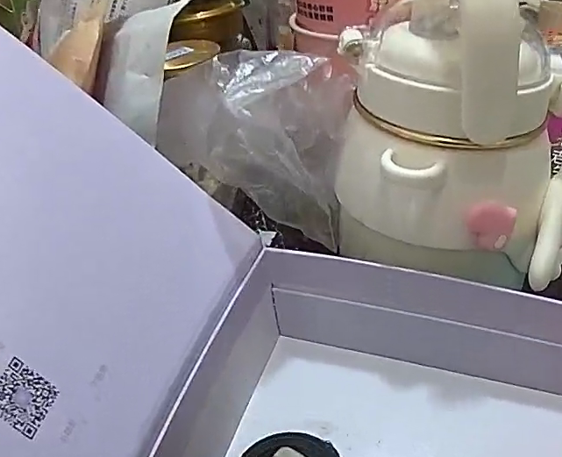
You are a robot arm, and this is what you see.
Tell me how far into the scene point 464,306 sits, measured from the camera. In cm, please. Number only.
20.1
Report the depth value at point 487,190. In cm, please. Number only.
19.1
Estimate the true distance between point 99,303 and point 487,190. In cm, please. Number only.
14.3
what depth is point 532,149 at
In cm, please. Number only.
19.4
